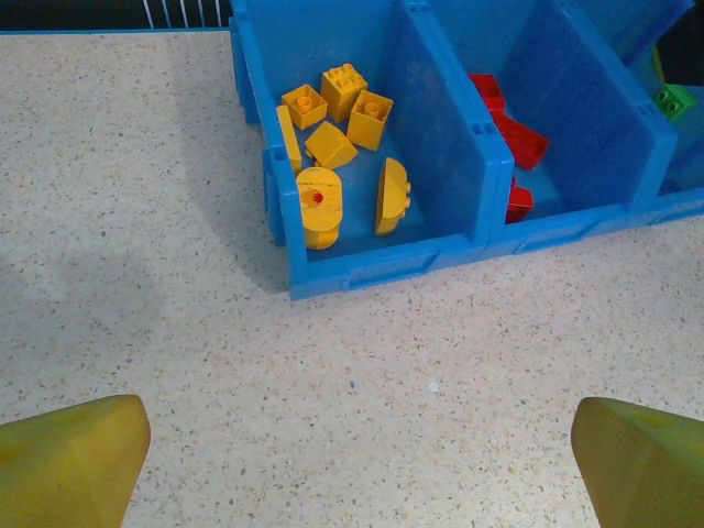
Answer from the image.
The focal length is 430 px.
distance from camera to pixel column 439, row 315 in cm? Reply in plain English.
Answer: Along the camera's viewing axis, pixel column 439, row 315 is 35.8cm out.
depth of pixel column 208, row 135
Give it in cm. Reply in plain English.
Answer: In camera coordinates, pixel column 208, row 135 has a depth of 40.5cm.
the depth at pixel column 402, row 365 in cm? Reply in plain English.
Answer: The photo places pixel column 402, row 365 at a depth of 33.4cm.
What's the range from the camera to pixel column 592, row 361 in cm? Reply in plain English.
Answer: The z-distance from the camera to pixel column 592, row 361 is 36.0cm.
